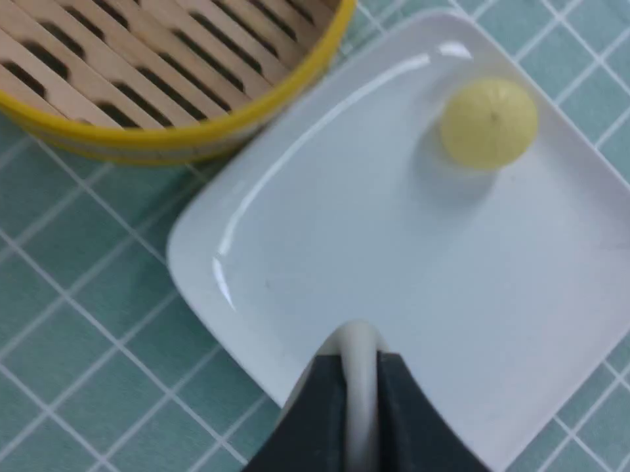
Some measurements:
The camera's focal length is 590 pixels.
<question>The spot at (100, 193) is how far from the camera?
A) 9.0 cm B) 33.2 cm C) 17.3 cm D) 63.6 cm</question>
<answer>B) 33.2 cm</answer>
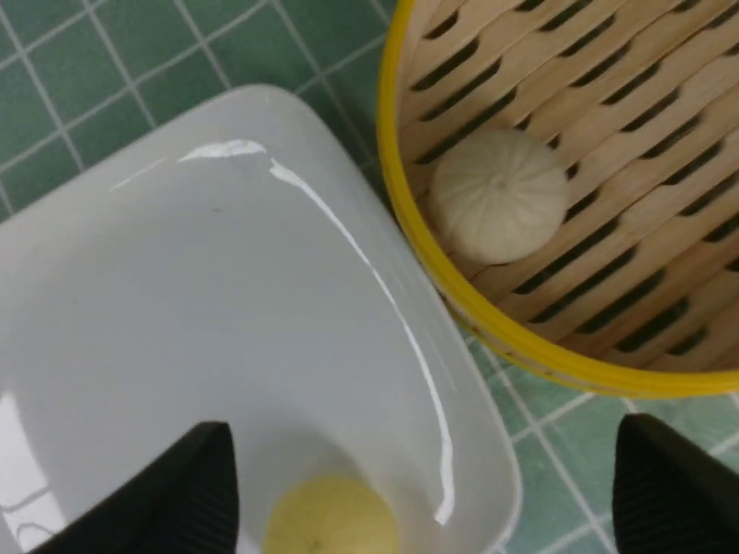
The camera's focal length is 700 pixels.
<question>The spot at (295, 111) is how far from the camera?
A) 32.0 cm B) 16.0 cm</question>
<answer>A) 32.0 cm</answer>
